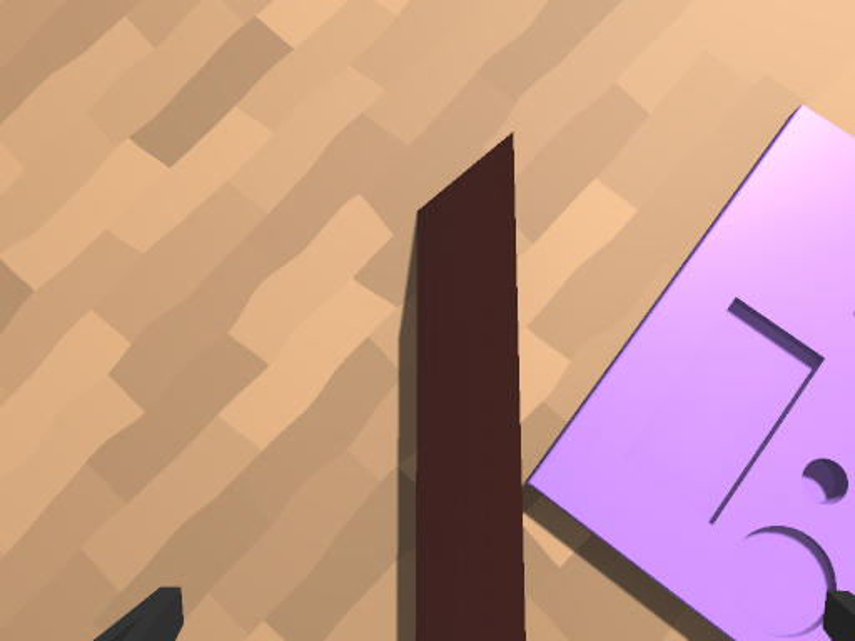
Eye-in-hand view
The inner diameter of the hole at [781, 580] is 3.1 cm.
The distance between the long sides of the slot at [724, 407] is 3.2 cm.
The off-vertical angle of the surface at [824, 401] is 90°.
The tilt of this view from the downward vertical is 11°.
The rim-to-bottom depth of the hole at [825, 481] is 0.8 cm.
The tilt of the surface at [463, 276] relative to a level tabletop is 66°.
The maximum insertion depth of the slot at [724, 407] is 0.4 cm.
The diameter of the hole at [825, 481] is 1.4 cm.
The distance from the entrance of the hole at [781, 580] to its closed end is 0.3 cm.
